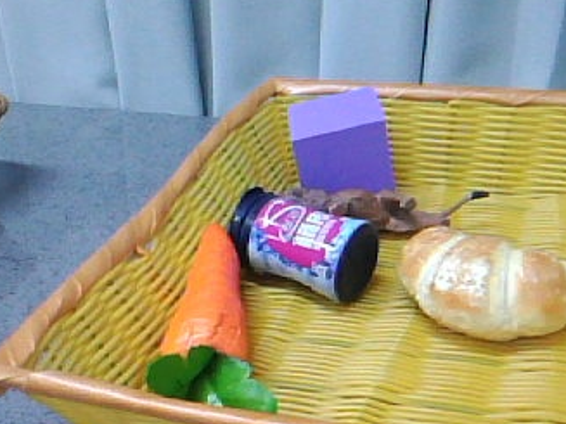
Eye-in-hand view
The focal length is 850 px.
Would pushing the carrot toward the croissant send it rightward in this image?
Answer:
yes
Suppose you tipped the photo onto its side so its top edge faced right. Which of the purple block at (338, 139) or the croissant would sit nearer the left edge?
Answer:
the croissant
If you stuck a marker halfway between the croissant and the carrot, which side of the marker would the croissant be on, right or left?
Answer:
right
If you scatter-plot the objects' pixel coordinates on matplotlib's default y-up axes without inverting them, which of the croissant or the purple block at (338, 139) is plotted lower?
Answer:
the purple block
